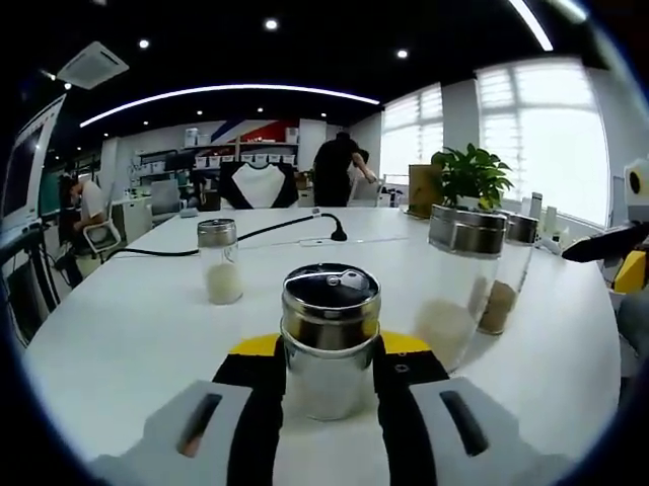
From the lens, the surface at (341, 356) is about 78 millimetres away.
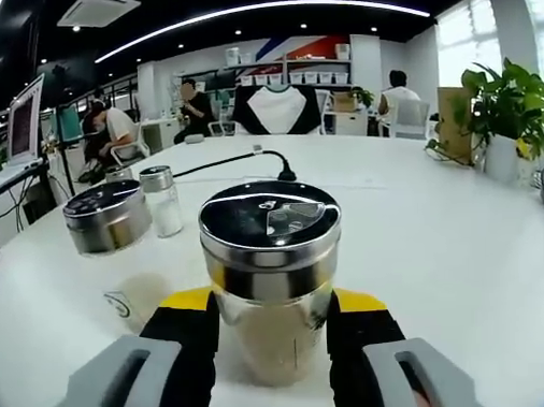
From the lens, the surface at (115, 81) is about 4345 millimetres away.
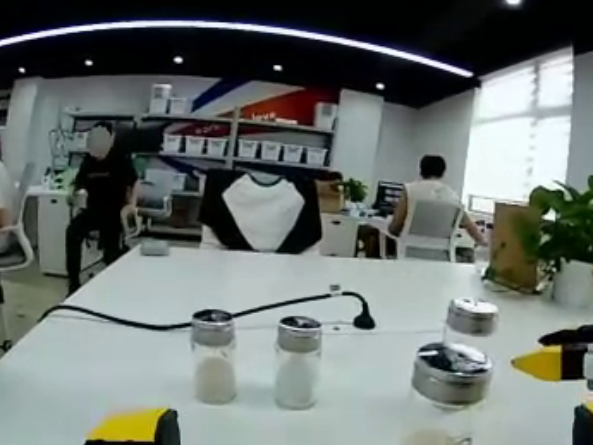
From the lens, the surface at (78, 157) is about 4882 millimetres away.
